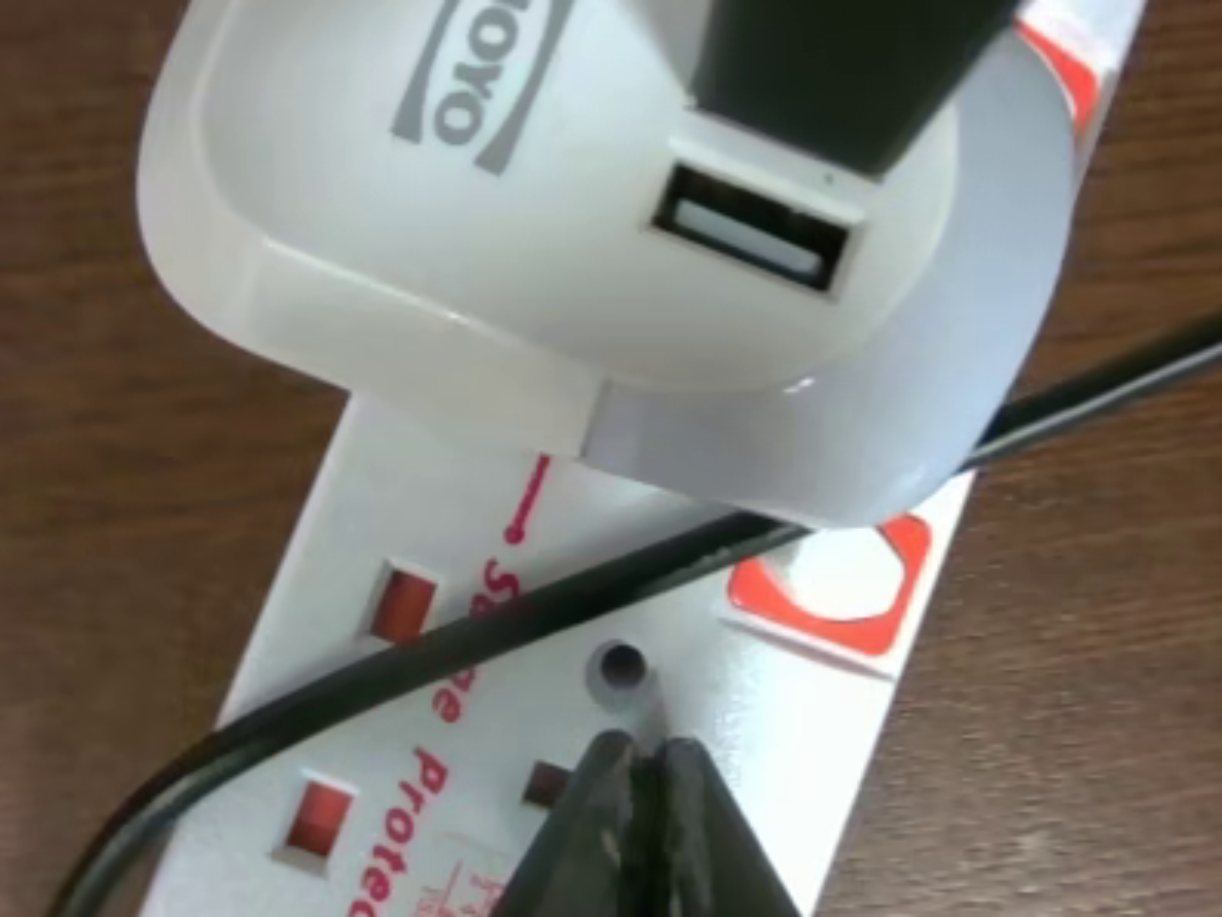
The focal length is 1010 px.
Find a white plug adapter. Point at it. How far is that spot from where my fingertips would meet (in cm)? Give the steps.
Where the fingertips would meet: at (655, 785), depth ~ 9.5 cm
White plug adapter: at (464, 220), depth ~ 6.7 cm
Forward = object depth - fingertip depth = 6.7 - 9.5 = -2.8 cm
Right of the fingertips ~ -1.3 cm
Down from the fingertips ~ -4.8 cm
Total distance = sqrt(forward**2 + right**2 + down**2) = sqrt((-2.8)**2 + (-1.3)**2 + (-4.8)**2) = 5.7 cm
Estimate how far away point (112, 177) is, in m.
0.125
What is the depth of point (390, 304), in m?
0.068
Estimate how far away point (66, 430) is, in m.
0.123
